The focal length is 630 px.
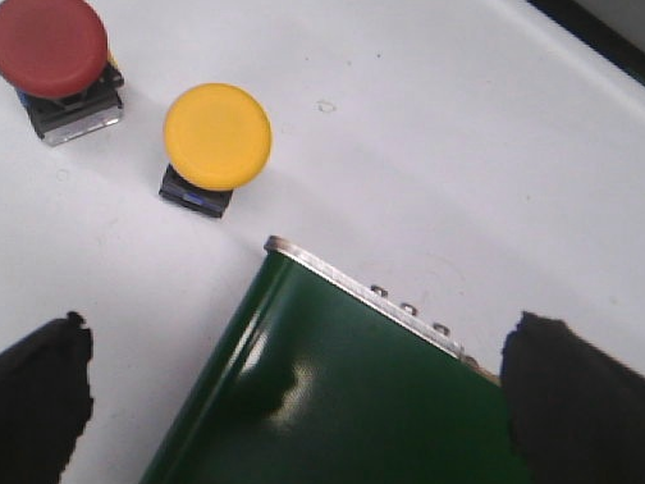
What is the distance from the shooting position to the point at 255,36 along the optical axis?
0.986 ft

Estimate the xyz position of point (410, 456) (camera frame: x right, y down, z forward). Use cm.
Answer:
(3.1, 7.6, 22.9)

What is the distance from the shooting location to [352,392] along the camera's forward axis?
0.226m

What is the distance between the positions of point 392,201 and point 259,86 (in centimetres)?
8.6

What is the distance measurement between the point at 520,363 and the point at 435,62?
0.243 m

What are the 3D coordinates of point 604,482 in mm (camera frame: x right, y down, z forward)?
(36, 31, 84)

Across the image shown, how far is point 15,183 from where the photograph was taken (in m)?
0.267

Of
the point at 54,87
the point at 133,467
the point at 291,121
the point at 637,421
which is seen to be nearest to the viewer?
the point at 637,421

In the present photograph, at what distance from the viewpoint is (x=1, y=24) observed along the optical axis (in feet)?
0.668

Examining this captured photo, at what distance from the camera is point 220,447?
212 mm

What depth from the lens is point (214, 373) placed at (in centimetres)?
21.8

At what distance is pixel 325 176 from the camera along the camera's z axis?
0.302m

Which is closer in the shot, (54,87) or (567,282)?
(54,87)

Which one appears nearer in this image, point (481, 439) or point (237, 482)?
point (237, 482)

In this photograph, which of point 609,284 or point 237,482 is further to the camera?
point 609,284

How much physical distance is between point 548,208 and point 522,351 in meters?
0.241

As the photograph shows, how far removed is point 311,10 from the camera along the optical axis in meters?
0.309

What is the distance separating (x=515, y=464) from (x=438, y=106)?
17.2cm

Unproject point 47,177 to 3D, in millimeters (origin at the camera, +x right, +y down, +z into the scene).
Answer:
(-120, -28, 271)

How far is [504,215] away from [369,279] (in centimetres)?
8.1

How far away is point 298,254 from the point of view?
0.225 meters

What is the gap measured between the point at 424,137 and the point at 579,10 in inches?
4.68

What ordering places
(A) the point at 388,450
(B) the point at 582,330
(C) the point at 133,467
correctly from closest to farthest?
(A) the point at 388,450 < (C) the point at 133,467 < (B) the point at 582,330
